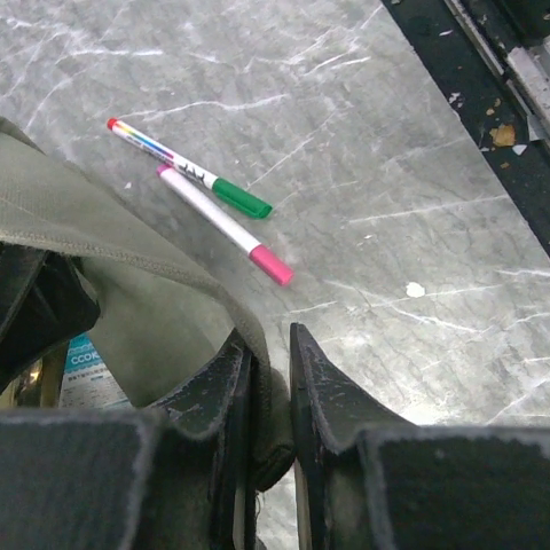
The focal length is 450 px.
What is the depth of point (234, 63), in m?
0.305
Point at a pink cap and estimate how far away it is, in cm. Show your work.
Pixel: (262, 257)
Edges: (253, 249), (289, 281)
Span in pixels = √((289 − 253)² + (281 − 249)²) = 48 px
True span ≈ 3.1 cm
Distance from the camera = focal length × true span / span in pixels = 450 × 3.1 / 48 = 29.1 cm
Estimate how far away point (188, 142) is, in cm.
31.7
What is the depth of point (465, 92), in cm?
27.4
